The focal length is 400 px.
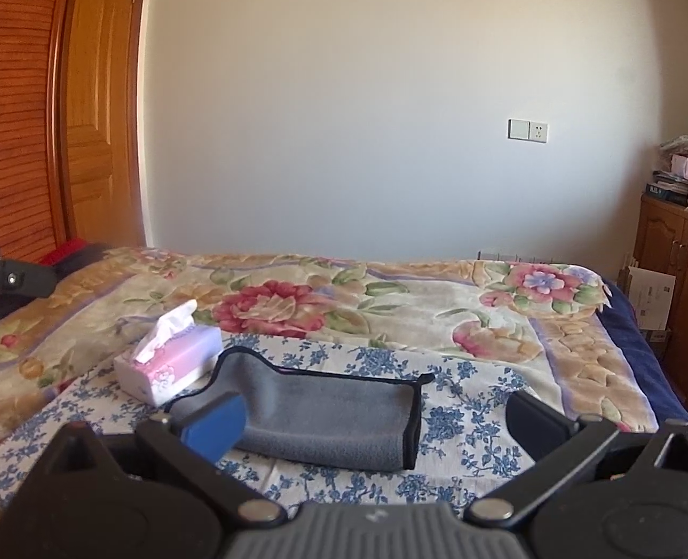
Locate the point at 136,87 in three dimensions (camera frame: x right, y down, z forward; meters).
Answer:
(-1.074, -0.988, 1.652)

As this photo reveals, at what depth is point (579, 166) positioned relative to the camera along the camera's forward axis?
1373 millimetres

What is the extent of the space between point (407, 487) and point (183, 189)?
1.855 m

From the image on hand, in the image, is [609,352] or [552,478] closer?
[552,478]

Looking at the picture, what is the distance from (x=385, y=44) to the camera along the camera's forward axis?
1.408 metres

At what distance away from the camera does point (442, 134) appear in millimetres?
1483

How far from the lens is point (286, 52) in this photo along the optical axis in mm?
1504

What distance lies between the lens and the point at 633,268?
1201 mm

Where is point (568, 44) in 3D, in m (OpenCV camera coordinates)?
(0.885, -0.985, 1.213)

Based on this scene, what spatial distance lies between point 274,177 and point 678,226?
1669 mm

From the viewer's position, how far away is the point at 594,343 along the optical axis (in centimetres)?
59.8

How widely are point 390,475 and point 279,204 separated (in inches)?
60.62

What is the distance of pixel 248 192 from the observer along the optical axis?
176.5cm

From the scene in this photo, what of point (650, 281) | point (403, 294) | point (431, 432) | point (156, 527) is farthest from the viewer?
point (650, 281)

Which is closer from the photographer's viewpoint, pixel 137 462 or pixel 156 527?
pixel 156 527

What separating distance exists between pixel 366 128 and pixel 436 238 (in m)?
0.546

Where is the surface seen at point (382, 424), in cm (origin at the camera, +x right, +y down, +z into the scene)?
(4.0, 15.5, 40.2)

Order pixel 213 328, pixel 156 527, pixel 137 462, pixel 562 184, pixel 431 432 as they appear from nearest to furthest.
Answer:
pixel 156 527, pixel 137 462, pixel 431 432, pixel 213 328, pixel 562 184

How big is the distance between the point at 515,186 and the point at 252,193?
1152 mm

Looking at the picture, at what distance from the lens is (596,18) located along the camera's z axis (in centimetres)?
113.0

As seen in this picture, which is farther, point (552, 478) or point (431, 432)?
point (431, 432)

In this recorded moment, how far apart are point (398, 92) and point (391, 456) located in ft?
4.808

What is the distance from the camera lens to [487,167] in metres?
1.482
